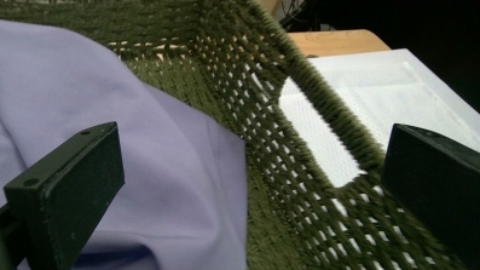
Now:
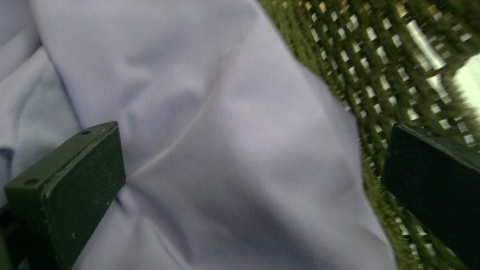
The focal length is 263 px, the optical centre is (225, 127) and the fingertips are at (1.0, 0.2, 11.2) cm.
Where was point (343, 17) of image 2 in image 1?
[225, 74]
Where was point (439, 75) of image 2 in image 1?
[271, 104]
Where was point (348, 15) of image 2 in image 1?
[227, 72]
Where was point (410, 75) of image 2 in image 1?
[261, 107]
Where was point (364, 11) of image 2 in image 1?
[233, 68]
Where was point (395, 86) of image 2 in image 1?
[257, 115]
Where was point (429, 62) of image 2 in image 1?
[265, 96]
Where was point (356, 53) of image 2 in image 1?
[236, 96]
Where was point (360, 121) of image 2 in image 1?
[248, 142]
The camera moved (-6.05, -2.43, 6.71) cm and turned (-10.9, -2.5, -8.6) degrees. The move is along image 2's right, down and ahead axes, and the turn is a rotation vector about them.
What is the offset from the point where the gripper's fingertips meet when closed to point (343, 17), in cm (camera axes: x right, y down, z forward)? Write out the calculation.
Same point in image 1: (225, 74)
Lens distortion: small
Without the rotation = (225, 74) rotated by (10.9, 2.5, 8.6) degrees = (249, 21)
Parallax in x = 249 - 343 = -94 px
Pixels from centre = 249 - 225 = 24 px
Depth = (focal length × move right - pixels from centre × move ahead) / parallax = (263 × (-6.05) - 24 × 6.71) / (-94) = (-1591.15 - 161.04) / (-94) = -1752.19 / (-94) = 18.6 cm
Right of the camera ≈ 8.5 cm
Down from the camera ≈ -7.8 cm
From the fingertips = (right, down, depth) - fingertips = (8.5, -7.8, 18.6) - (1.0, 0.2, 11.2) = (7.5, -8.0, 7.4) cm
Is that point where the fingertips would close? no
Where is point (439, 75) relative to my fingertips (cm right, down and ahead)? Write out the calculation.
Same point in image 1: (271, 104)
Lens distortion: small
Without the rotation = (271, 104) rotated by (10.9, 2.5, 8.6) degrees = (292, 60)
Parallax in x = 292 - 439 = -147 px
Pixels from centre = 292 - 225 = 67 px
Depth = (focal length × move right - pixels from centre × move ahead) / parallax = (263 × (-6.05) - 67 × 6.71) / (-147) = (-1591.15 - 449.57) / (-147) = -2040.72 / (-147) = 13.9 cm
Right of the camera ≈ 11.5 cm
Down from the camera ≈ -2.8 cm
From the fingertips = (right, down, depth) - fingertips = (11.5, -2.8, 13.9) - (1.0, 0.2, 11.2) = (10.5, -3.0, 2.7) cm
Is that point where the fingertips would close? no
